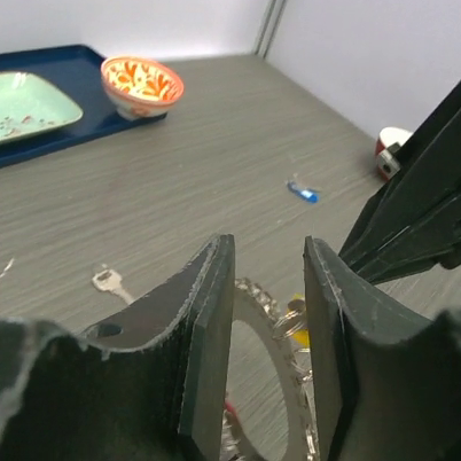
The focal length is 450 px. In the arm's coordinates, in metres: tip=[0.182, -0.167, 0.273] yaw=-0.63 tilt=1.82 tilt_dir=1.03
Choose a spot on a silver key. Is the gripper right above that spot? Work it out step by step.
Silver key: at (111, 280)
Spot straight below the gripper: below the picture
Error right in the picture ≈ -0.073 m
Error up in the picture ≈ 0.188 m
Picture right, in the arm's axes = (cos(yaw), sin(yaw)) = (cos(-0.63), sin(-0.63)) = (0.808, -0.589)
Picture up, in the arm's axes = (-sin(yaw), cos(yaw)) = (0.589, 0.808)
Move = error right · picture right + error up · picture up = -0.073 · (0.808, -0.589) + 0.188 · (0.589, 0.808) = (0.052, 0.195) m
Goal = tip + move = (0.182, -0.167) + (0.052, 0.195) = (0.234, 0.028) m
Length of the move = √(0.052² + 0.195²) = 0.202 m
Lined up (within 0.02 m)? 0.202 ≥ 0.02, so no
